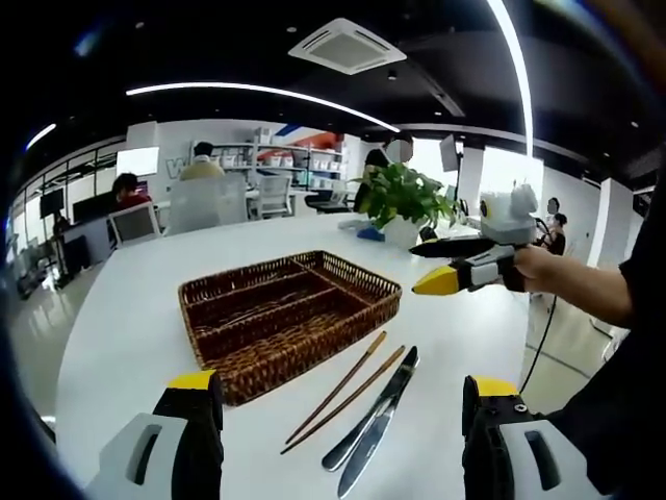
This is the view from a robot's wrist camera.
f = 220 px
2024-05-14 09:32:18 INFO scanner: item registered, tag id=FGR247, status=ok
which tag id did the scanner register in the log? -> the log shows the tag id as FGR247.
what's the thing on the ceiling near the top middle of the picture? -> it's a square white air conditioning vent unit.
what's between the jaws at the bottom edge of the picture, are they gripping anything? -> nothing, they're open and empty
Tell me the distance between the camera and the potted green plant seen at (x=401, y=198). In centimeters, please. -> 69.3 centimetres.
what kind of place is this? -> it looks like an open office with people sitting at desks in the background.
